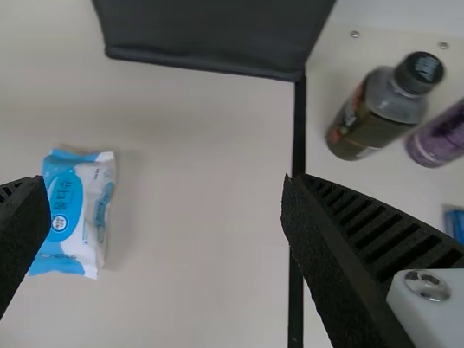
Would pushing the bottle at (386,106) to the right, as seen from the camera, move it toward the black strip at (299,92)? No.
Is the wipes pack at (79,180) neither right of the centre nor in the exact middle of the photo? Yes.
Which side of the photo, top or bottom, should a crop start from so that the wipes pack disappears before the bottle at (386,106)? Bottom.
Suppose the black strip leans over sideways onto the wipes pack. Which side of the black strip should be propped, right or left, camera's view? Left.
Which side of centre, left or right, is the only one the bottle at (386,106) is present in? Right.
